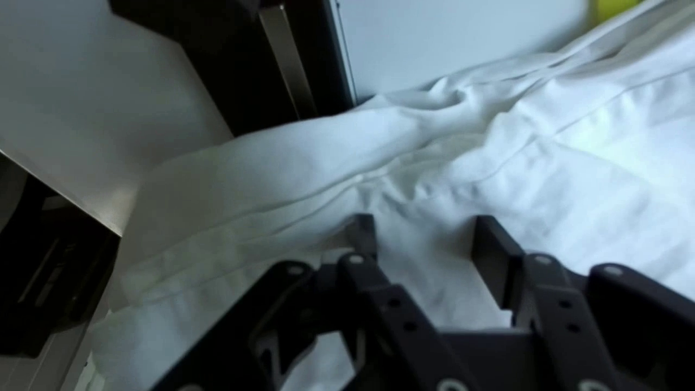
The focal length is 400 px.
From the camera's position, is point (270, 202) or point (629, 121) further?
point (629, 121)

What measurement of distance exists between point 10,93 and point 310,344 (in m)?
0.201

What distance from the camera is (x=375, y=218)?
0.155m

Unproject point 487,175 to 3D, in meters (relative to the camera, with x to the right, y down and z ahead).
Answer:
(0.054, -0.008, 0.157)

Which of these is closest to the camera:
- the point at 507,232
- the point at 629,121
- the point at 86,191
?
the point at 507,232

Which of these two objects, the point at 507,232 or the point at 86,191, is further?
the point at 86,191

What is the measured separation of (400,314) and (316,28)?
0.371 feet

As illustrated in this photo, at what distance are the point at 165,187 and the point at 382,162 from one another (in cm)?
9.3

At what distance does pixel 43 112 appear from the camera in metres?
0.209

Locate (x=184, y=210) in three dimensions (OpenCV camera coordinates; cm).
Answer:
(-6.8, 0.6, 16.3)

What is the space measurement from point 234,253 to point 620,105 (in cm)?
17.3

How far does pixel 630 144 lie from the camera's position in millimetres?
178

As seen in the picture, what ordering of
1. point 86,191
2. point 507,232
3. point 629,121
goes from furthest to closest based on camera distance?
1. point 86,191
2. point 629,121
3. point 507,232

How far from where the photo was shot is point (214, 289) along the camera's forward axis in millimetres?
152

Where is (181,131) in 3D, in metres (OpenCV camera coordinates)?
(-0.092, -0.036, 0.217)

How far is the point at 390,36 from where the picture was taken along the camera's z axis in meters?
0.170

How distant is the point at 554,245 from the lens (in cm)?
16.1

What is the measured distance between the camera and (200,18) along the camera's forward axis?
111mm

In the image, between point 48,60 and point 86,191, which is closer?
point 48,60

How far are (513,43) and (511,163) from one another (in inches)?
2.13

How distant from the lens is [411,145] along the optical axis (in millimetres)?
169

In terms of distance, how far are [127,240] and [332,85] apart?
0.362 ft

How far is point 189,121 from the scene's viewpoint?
0.691 feet
